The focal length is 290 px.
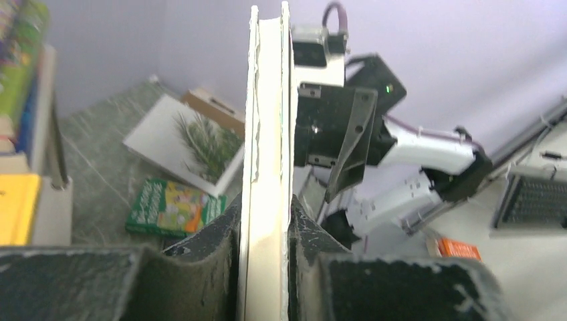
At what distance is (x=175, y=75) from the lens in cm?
97.7

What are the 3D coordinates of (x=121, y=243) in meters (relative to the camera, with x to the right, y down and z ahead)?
(-0.329, 0.166, 0.584)

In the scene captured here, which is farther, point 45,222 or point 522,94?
point 522,94

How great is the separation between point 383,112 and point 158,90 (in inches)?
30.99

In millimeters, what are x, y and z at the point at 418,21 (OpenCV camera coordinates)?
(307, -318, 644)

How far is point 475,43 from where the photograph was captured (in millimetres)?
631

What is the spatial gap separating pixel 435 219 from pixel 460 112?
1.465 feet

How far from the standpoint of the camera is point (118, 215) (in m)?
0.622

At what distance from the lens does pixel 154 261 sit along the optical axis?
3.9 centimetres

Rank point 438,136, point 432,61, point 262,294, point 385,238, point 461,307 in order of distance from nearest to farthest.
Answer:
point 461,307 → point 262,294 → point 438,136 → point 432,61 → point 385,238

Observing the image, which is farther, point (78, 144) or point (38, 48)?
point (78, 144)

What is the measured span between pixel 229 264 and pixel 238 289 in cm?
2.0

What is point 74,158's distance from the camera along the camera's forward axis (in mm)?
670

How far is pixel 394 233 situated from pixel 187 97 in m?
0.761

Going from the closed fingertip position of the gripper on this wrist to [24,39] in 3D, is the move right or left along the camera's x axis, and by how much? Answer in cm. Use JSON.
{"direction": "left", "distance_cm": 24.5}

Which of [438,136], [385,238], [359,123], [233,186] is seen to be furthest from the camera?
[385,238]

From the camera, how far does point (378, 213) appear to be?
62.2 cm

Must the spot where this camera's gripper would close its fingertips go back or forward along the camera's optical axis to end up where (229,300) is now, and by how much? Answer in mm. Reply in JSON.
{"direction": "back", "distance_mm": 74}

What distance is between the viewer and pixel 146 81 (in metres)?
0.953

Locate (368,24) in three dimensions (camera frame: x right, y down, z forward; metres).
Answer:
(0.204, -0.329, 0.685)

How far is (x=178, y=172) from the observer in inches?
27.98

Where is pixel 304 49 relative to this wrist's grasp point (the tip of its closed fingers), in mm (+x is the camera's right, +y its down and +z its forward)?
(30, -140, 162)

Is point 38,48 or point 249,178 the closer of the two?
point 249,178

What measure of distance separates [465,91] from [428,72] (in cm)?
9.8

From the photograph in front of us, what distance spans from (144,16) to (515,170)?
1.046 m

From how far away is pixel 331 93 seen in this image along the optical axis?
1.044 feet

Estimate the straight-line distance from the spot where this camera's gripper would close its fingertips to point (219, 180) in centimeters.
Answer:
59.7
